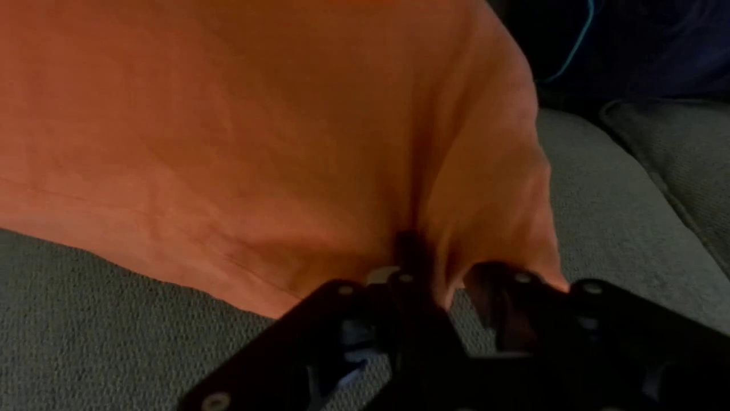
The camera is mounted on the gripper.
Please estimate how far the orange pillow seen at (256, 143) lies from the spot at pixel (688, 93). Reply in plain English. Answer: The vector from the orange pillow seen at (256, 143) to the spot at pixel (688, 93) has a length of 501 mm.
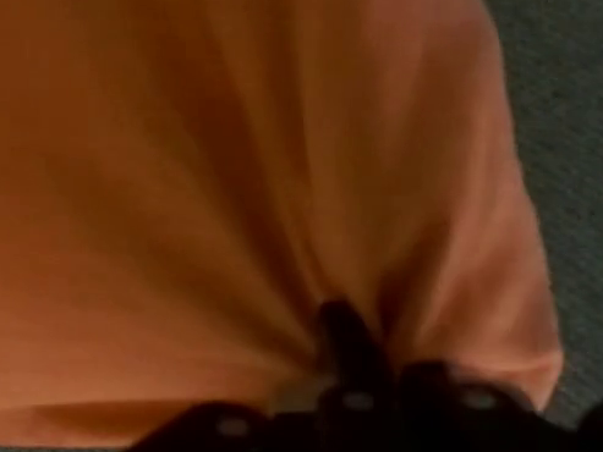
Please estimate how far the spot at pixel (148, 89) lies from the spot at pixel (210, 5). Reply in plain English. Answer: The vector from the spot at pixel (148, 89) to the spot at pixel (210, 5) has a length of 21 mm.
